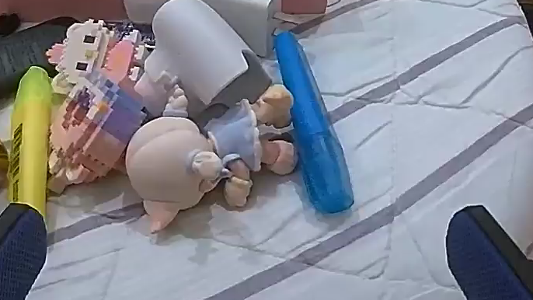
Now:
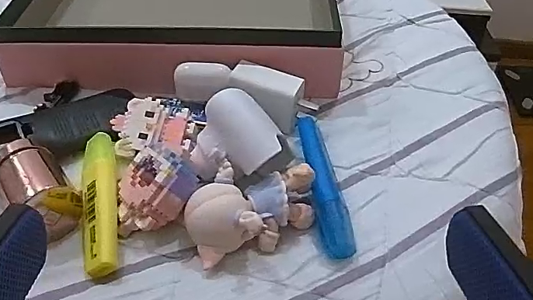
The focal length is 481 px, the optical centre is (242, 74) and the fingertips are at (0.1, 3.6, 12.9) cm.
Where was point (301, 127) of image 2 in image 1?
[279, 47]
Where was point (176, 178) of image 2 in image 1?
[112, 112]
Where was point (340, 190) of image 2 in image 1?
[331, 123]
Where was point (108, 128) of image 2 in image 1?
[44, 61]
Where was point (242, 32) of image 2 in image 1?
out of view
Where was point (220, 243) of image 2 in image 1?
[171, 196]
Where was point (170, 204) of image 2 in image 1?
[106, 147]
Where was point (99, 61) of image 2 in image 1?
out of view
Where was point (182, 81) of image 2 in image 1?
out of view
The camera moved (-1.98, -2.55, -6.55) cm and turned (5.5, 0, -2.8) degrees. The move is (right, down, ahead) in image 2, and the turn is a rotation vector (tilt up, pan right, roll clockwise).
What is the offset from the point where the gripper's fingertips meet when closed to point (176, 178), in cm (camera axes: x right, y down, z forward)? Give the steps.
Same point in image 1: (112, 112)
Lens distortion: small
With the camera's turn undone = (112, 112) rotated by (-5.5, 0, 2.8) degrees = (108, 152)
Parallax in x = 108 - 176 = -68 px
Pixels from centre = 108 - 242 = -134 px
Depth = (focal length * move right - pixels from centre * move ahead) / parallax = (481 * (-1.98) - (-134) * (-6.55)) / (-68) = (-952.38 - 877.7) / (-68) = -1830.08 / (-68) = 26.9 cm
Right of the camera = (x - centre x) * depth / focal length = (176 - 242) * 26.9 / 481 = -3.7 cm
Down from the camera = (y - centre y) * depth / focal length = (178 - 74) * 26.9 / 481 = 5.8 cm
Offset = (right, down, depth) - fingertips = (-3.7, 5.8, 26.9) - (0.1, 3.6, 12.9) = (-3.8, 2.2, 14.0) cm
Between the fingers? no
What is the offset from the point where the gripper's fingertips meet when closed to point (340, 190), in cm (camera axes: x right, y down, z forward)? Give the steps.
Same point in image 1: (331, 123)
Lens distortion: too large to triangulate
Estimated depth ~ 29.7 cm
Right of the camera ~ 6.2 cm
Down from the camera ~ 7.4 cm
Offset = (right, down, depth) - fingertips = (6.2, 7.4, 29.7) - (0.1, 3.6, 12.9) = (6.1, 3.8, 16.8) cm
Between the fingers? no
